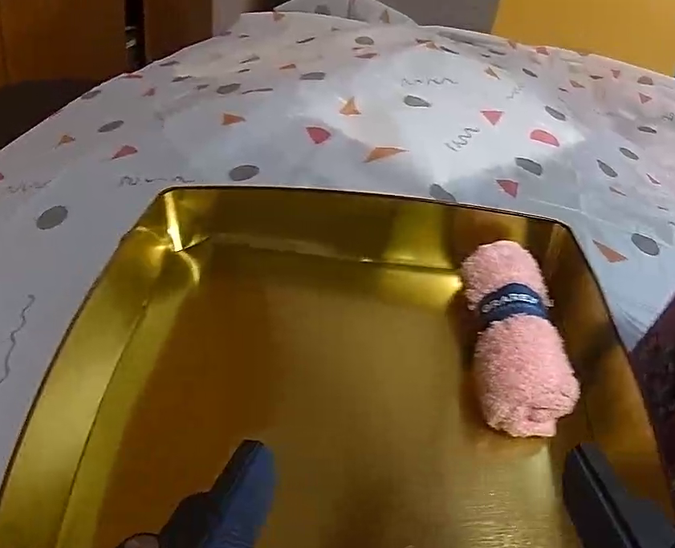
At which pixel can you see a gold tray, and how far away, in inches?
(341, 437), 9 in
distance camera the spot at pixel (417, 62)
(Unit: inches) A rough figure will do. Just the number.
23
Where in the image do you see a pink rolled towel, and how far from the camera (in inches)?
(522, 349), 9 in
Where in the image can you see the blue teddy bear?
No blue teddy bear in view.
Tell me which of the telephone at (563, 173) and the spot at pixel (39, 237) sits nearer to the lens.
Not visible.
